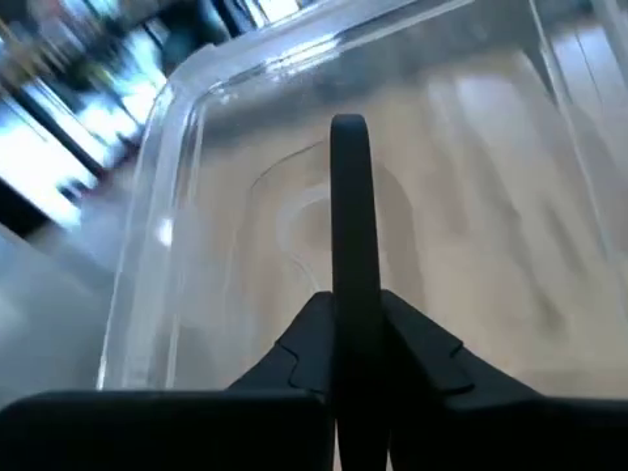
Find out if pixel (480, 381) is farther than 40 mm from the camera
Write 1 for yes and 0 for no.
1
Find the depth of pixel (117, 425).
34 mm.
How far does pixel (117, 425) sit from pixel (285, 380)?
30 mm.
Pixel (291, 335) or pixel (140, 402): which one is farther away from the camera?
Pixel (291, 335).
Along the viewing direction, how far away is pixel (182, 410)?
34 mm.
distance from pixel (334, 346) to pixel (480, 381)?
24 mm.
Tell me the distance from the viewpoint to pixel (334, 346).
74 mm.
Depth of pixel (285, 380) from the viewer?
61 mm.
